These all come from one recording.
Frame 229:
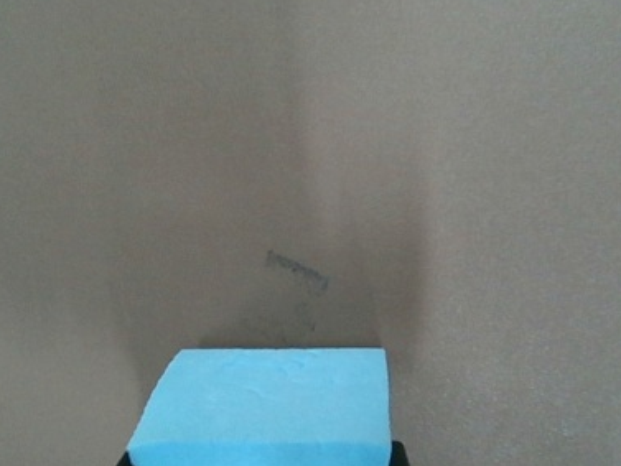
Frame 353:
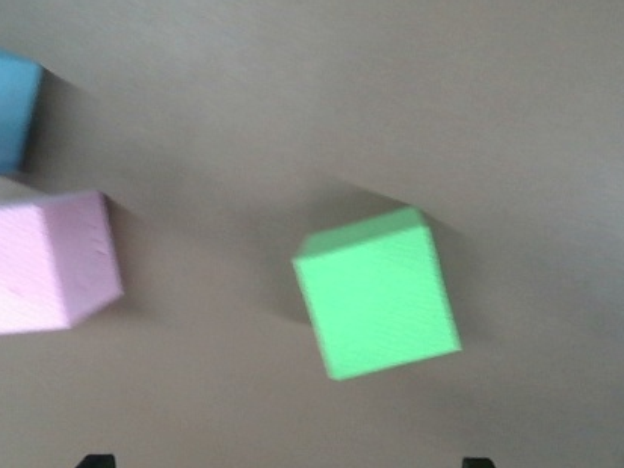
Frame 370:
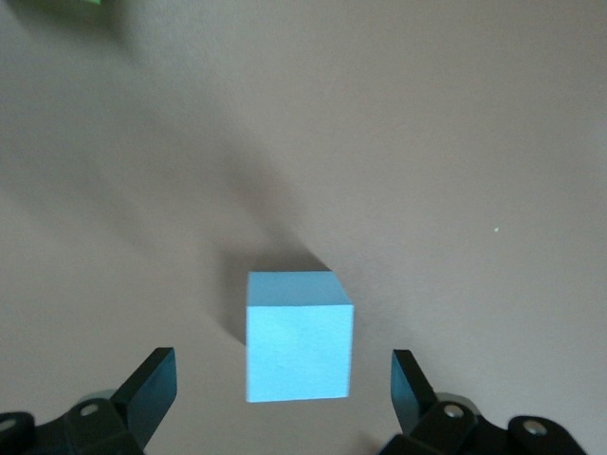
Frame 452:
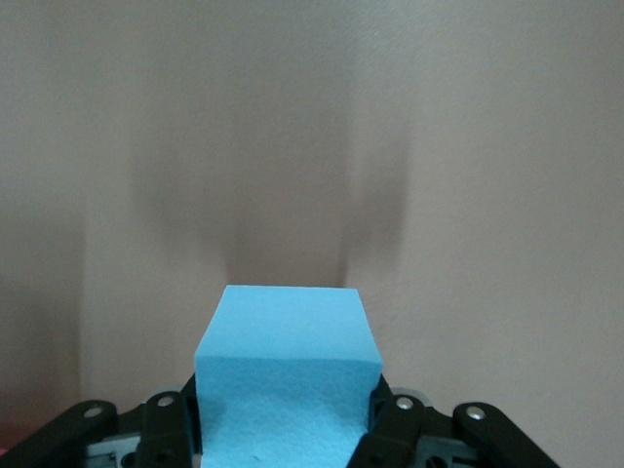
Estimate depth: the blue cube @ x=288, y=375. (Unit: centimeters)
11.4
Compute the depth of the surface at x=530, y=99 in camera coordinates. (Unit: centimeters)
19.0
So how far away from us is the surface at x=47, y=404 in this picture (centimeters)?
22.7
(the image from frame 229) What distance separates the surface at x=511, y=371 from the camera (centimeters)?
18.6
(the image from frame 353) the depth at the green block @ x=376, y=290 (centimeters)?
26.2
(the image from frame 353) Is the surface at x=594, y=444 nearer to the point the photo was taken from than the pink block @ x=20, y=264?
no
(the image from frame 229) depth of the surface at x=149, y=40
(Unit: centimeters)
18.6
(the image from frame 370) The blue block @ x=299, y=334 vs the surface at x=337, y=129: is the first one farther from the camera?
no
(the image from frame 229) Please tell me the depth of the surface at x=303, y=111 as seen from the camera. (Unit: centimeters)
18.4
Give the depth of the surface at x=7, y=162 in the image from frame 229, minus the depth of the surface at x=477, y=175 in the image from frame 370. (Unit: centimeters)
-7.0
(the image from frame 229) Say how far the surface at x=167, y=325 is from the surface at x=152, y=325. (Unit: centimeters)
0.5
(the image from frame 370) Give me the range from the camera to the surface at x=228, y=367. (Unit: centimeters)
26.9
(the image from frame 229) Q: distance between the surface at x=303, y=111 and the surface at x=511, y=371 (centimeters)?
9.7
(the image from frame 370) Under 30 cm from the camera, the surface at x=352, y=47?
yes
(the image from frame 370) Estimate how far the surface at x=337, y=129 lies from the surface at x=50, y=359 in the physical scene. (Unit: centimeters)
25.2
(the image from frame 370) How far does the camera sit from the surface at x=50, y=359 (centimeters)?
25.2
